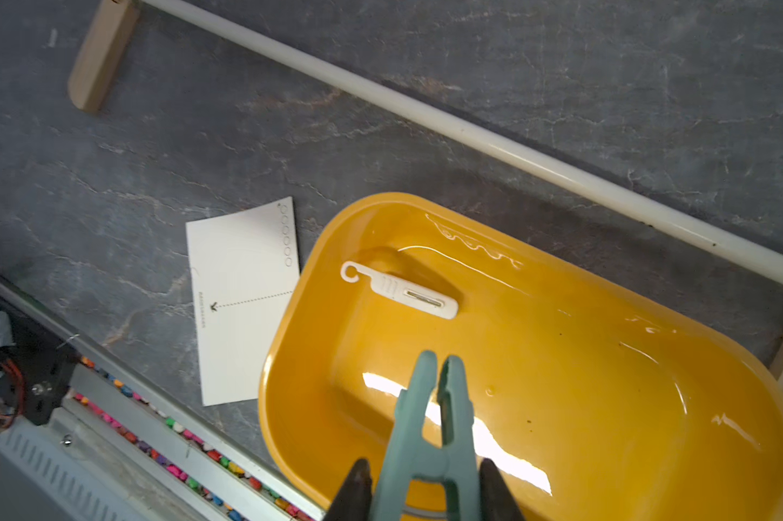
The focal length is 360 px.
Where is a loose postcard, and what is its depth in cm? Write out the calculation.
Location: (240, 303)
Endpoints: (239, 212), (256, 399)
Apparent size = √((256 − 239)² + (399 − 212)²) = 188 px
True size ≈ 14.0 cm
Distance from the camera = focal length × true size / apparent size = 360 × 14.0 / 188 = 26.8 cm
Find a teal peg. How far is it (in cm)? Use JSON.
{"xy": [411, 413], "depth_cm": 9.3}
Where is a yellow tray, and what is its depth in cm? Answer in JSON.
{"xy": [262, 399], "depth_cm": 20.5}
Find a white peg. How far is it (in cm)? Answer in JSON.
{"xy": [404, 293], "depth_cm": 23.4}
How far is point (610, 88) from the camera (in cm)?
23.8
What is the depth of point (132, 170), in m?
0.330
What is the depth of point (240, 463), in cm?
28.5
